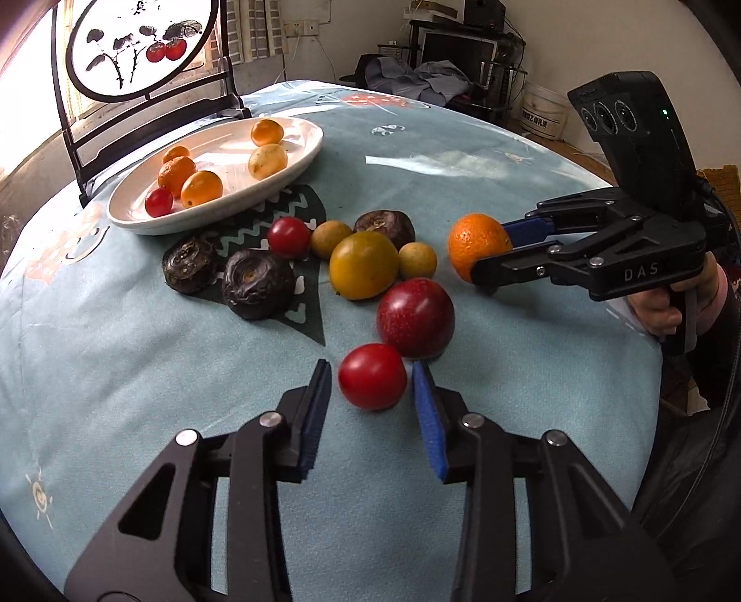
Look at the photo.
Question: Of the yellow fruit seen at (364, 264) and the bucket seen at (544, 114), which is smaller once you account for perspective?
Answer: the yellow fruit

Question: From the camera's view, compared with the yellow fruit seen at (364, 264), is the bucket seen at (544, 114) right or left?
Answer: right

Question: depth check: moving the yellow fruit seen at (364, 264) to the white plate seen at (222, 149), does it go closer to the camera or farther from it?
Answer: farther

Question: If the bucket seen at (544, 114) were pushed to the yellow fruit seen at (364, 264), would it move closer to the viewer or farther from the viewer?
Answer: closer

Question: Horizontal direction for moving the bucket seen at (544, 114) to the white plate seen at (222, 149)? (left/right)
Answer: left

Question: On screen, is the white plate seen at (222, 149) positioned down or up compared with the yellow fruit seen at (364, 264)?
Answer: up

